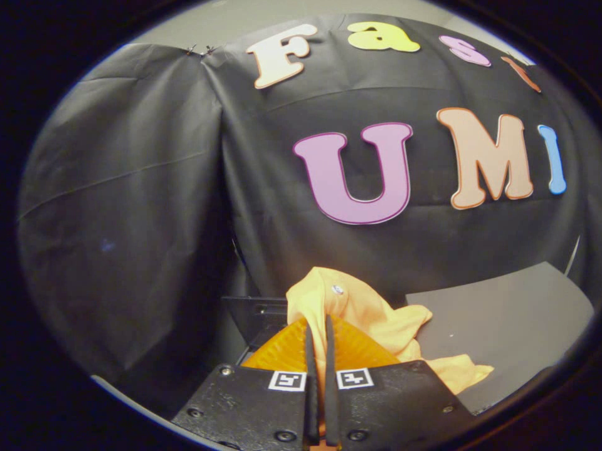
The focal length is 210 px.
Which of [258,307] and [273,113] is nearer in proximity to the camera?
[258,307]

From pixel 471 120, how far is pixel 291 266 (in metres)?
0.740

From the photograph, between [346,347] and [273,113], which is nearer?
[346,347]

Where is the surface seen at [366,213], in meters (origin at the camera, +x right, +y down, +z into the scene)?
(0.175, -0.039, 0.530)

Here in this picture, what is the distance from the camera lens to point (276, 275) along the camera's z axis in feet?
2.173

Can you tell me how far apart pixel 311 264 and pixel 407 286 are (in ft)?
1.025

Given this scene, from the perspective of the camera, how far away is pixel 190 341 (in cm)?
40.0

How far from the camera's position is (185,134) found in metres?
0.471

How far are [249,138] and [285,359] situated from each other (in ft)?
2.078

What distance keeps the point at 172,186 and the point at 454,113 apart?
748 mm

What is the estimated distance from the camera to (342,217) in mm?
563

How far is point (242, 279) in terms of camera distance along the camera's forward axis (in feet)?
2.103

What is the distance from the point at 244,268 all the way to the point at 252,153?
0.422 metres

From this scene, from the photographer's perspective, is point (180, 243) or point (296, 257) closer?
point (180, 243)

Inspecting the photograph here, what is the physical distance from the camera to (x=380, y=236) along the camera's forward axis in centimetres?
53.5

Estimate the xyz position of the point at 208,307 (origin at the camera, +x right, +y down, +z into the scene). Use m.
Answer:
(-0.268, 0.260, 0.495)

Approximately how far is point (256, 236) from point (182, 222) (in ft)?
0.776

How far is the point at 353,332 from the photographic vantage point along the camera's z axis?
10.5cm

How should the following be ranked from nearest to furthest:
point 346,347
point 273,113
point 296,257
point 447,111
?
point 346,347
point 447,111
point 273,113
point 296,257

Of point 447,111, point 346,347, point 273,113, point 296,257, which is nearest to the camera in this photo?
point 346,347

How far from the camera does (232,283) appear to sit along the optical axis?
1.984 feet

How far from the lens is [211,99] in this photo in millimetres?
520

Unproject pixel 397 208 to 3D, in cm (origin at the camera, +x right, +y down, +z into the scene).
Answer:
(24.8, -5.4, 49.0)
